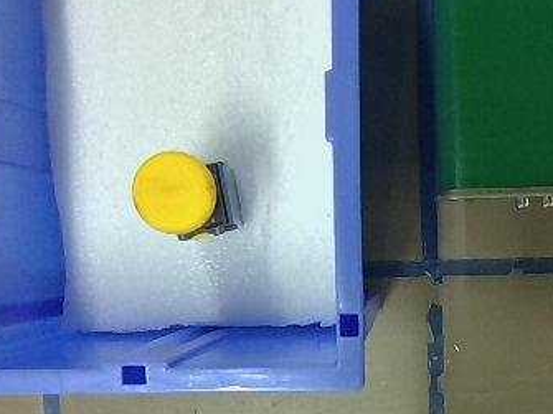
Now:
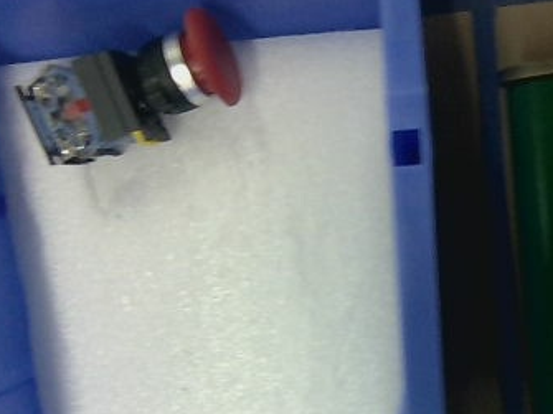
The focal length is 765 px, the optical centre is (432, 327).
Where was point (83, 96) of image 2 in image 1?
out of view
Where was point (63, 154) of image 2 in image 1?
out of view
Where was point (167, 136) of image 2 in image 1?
out of view
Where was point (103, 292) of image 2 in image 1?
[108, 46]
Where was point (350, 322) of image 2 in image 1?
[302, 87]
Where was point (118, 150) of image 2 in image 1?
out of view
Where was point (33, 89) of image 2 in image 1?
out of view
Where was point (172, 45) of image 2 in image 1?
out of view
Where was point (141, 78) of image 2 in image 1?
out of view
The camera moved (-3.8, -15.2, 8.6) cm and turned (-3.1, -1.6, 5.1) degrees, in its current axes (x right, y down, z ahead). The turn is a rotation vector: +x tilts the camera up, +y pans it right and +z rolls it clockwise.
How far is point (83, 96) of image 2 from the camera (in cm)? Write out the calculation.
In image 1: out of view, so can't triangulate
Depth by eye ≈ 29.5 cm
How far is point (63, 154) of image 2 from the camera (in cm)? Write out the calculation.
In image 1: out of view, so can't triangulate
Depth by eye ≈ 30.4 cm
